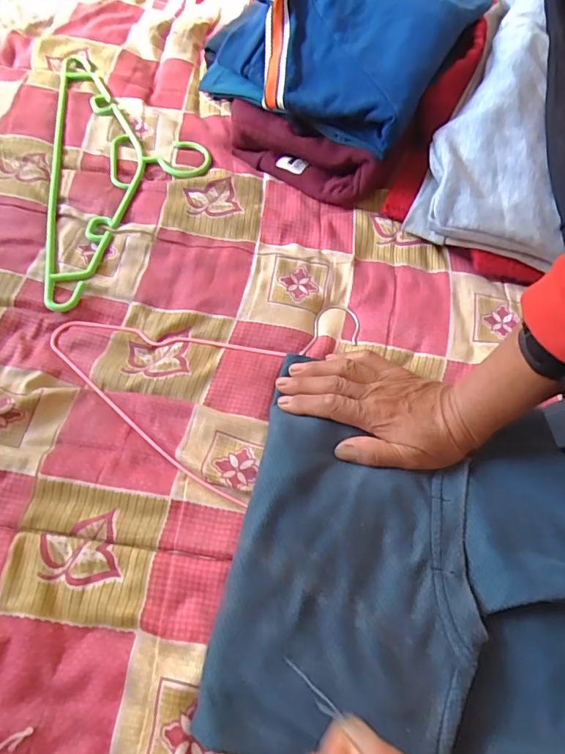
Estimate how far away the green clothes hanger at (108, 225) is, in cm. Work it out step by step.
Edge pixels: (73, 54), (73, 309)
Physical span ≈ 28.2 cm
Span in pixels = 309 − 54 = 255 px
Focal length ≈ 470 px
Distance = focal length × physical span / span in pixels = 470 × 28.2 / 255 = 52.0 cm
